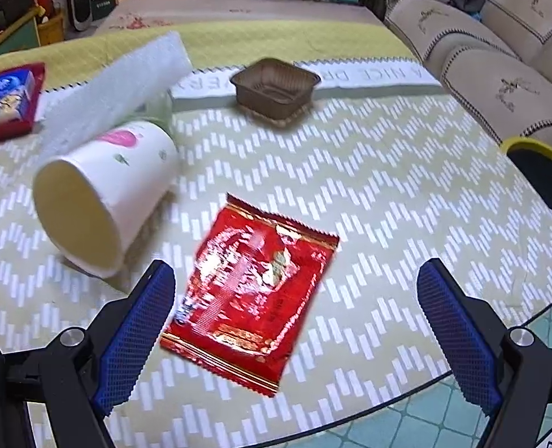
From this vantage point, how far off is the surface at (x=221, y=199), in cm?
24.4

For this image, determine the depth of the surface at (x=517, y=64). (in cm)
112.8

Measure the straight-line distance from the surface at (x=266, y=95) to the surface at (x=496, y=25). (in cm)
206.0

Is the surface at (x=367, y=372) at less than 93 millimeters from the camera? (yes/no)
no

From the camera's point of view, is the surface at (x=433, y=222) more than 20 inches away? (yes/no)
no

